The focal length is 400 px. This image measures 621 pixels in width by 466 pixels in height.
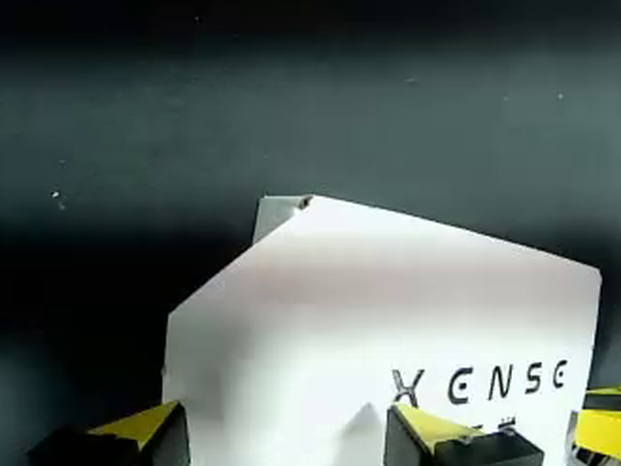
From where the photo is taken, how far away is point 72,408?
13.2 cm

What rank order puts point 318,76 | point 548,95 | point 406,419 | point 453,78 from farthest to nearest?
1. point 548,95
2. point 453,78
3. point 318,76
4. point 406,419

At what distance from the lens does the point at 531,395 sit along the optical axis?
159 mm

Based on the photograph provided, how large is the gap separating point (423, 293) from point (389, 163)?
63 mm

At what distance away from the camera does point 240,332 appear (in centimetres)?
10.6

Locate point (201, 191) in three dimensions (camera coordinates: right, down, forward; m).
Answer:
(-0.040, -0.016, 0.142)

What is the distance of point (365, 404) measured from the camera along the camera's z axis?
123 millimetres

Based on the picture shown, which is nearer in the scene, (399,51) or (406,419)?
(406,419)

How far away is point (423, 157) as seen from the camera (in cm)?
17.5

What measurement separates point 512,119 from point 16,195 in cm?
23.6

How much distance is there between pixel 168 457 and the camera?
0.082 meters

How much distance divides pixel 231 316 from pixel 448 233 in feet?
0.264

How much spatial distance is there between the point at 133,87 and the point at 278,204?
0.071 metres

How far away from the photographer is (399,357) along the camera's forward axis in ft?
0.420

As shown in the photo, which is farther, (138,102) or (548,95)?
(548,95)

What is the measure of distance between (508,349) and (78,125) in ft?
0.633

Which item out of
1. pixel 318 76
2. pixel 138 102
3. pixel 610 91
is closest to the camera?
pixel 138 102

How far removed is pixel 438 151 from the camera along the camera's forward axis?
7.00 inches

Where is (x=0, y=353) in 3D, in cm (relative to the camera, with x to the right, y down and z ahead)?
(-12.4, 4.6, 11.9)

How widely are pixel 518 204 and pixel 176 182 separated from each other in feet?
0.583

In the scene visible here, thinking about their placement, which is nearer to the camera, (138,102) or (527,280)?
(138,102)

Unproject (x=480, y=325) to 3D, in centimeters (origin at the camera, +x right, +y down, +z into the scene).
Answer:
(6.7, 3.5, 14.4)

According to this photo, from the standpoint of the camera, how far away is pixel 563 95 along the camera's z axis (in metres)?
0.210
